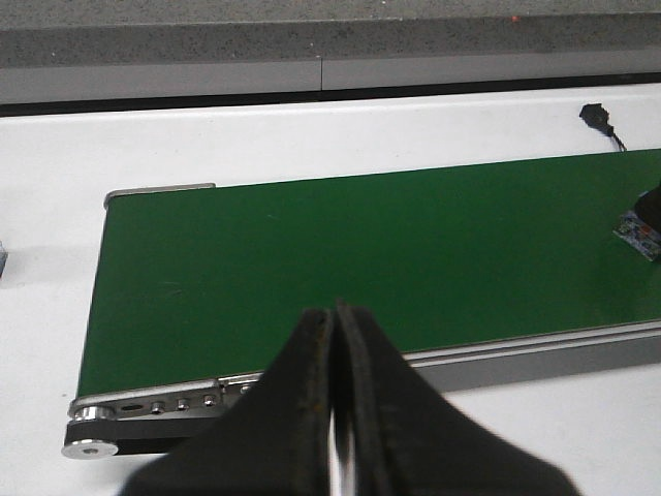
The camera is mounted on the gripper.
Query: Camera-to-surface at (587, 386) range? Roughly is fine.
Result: I'd say 0.36 meters.
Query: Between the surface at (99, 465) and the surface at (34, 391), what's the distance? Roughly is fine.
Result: I get 0.07 meters.
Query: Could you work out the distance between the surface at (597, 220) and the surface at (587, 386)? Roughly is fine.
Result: Somewhere around 0.12 meters.
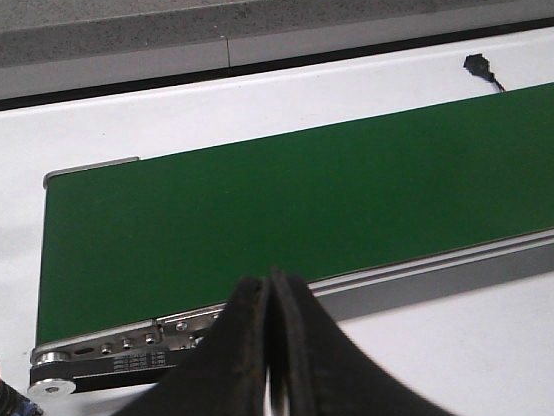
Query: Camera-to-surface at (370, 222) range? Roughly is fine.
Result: I'd say 0.37 meters.
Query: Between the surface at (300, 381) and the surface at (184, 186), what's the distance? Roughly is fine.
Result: I get 0.33 meters.
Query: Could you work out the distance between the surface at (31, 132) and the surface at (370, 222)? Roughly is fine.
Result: Somewhere around 0.39 meters.
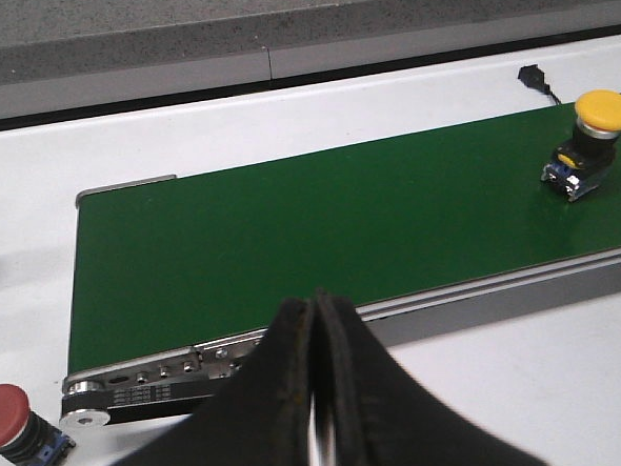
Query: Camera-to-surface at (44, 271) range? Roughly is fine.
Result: I'd say 0.45 meters.
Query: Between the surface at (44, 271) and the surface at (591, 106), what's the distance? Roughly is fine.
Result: I get 0.44 meters.
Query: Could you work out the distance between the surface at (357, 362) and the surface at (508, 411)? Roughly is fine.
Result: Somewhere around 0.32 meters.
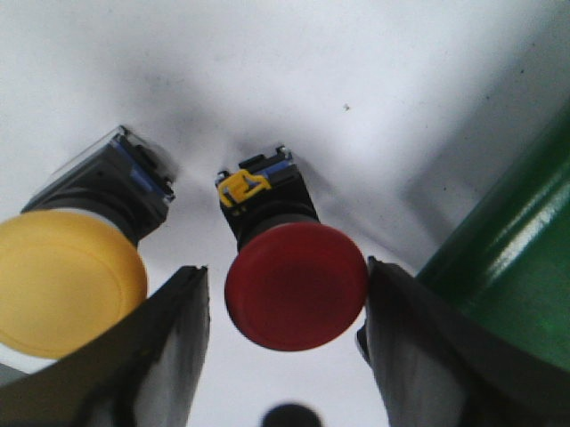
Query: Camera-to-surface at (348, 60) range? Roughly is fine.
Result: I'd say 0.17 meters.
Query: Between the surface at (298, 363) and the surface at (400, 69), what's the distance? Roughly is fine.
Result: I get 0.15 meters.
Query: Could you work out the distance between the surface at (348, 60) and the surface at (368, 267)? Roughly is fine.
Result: Somewhere around 0.08 meters.
